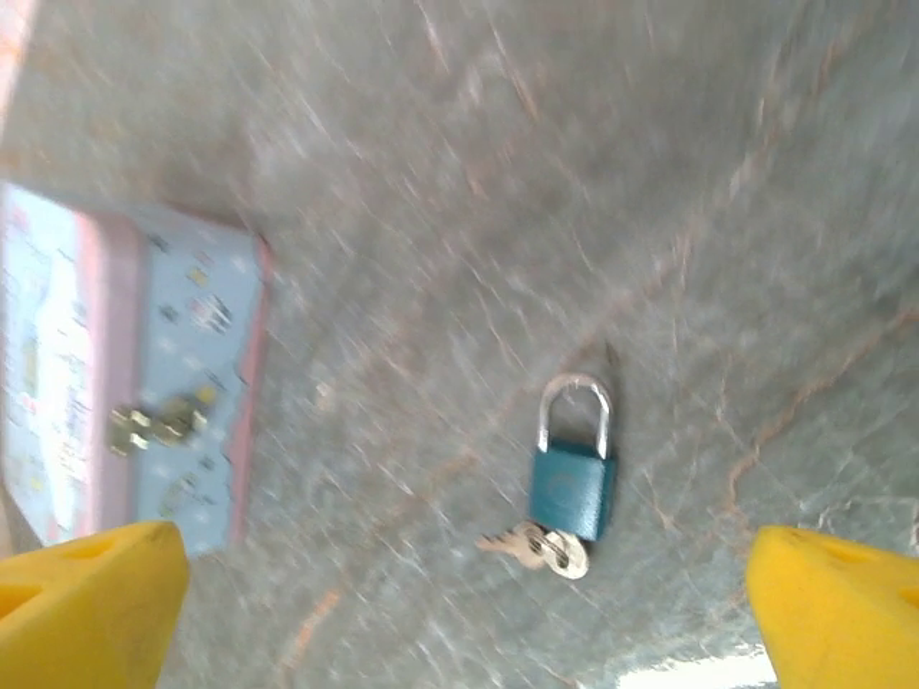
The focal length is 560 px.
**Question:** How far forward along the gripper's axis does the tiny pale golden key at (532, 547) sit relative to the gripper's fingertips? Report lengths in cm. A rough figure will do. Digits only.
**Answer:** 7

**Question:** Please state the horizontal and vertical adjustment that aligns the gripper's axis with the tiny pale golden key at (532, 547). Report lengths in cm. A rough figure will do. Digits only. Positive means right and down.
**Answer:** [2, 7]

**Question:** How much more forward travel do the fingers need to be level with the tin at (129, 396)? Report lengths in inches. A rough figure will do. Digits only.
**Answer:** 5

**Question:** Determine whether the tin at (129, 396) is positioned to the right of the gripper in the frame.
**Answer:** No

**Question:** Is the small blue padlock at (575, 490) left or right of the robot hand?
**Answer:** right

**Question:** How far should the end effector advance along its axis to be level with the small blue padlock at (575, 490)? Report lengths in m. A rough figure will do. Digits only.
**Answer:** 0.06

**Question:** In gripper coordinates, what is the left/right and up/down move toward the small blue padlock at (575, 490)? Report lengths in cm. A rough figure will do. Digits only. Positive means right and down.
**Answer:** [3, 4]

